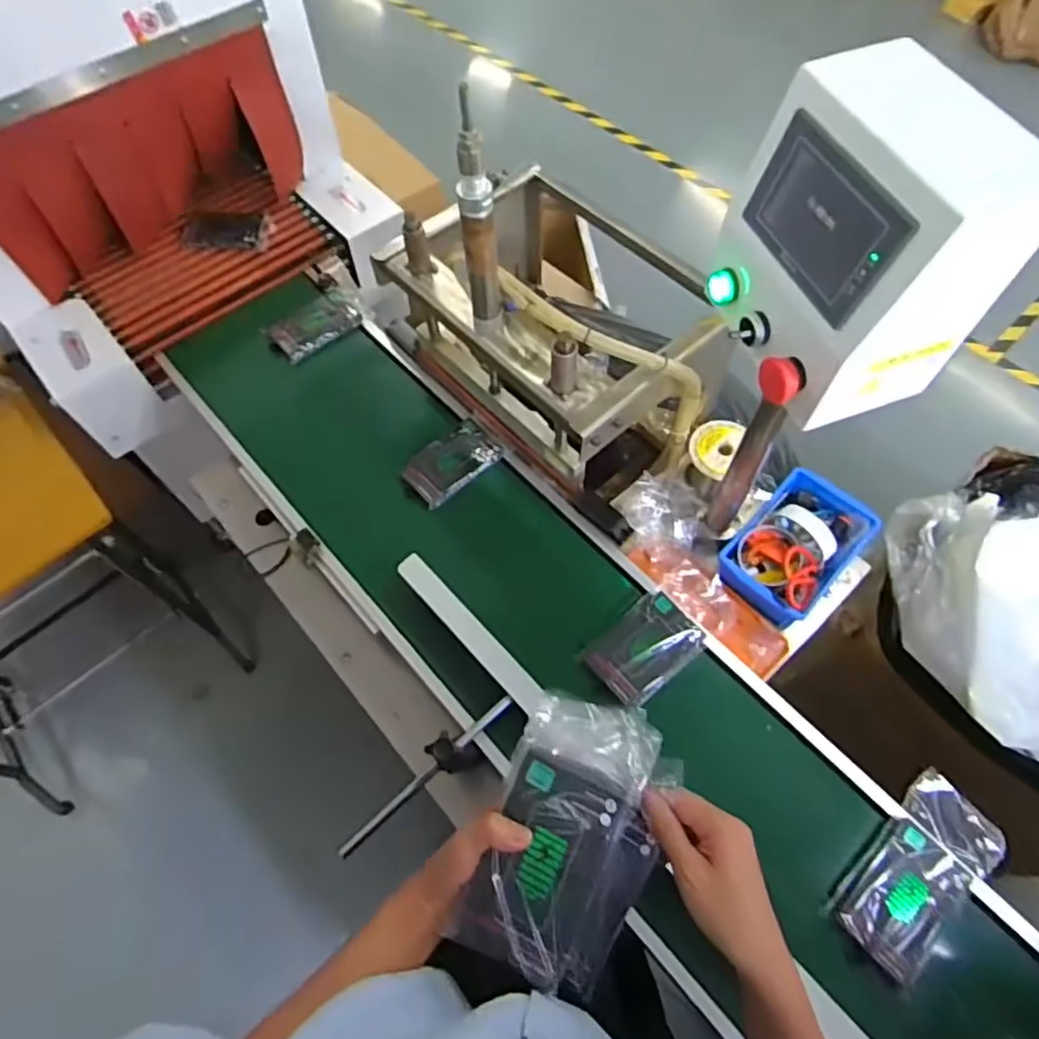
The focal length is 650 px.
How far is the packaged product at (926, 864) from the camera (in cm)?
67.8
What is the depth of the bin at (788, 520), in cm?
90.3
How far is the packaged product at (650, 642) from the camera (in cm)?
79.1
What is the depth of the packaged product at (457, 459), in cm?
92.5
